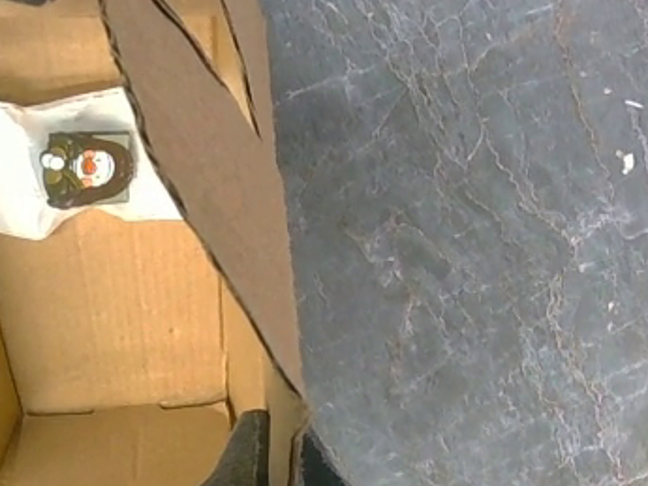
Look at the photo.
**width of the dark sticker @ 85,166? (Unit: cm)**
~2.9 centimetres

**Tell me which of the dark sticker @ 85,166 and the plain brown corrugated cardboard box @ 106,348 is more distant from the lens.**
the plain brown corrugated cardboard box

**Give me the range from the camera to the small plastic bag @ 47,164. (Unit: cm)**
~23.2 centimetres

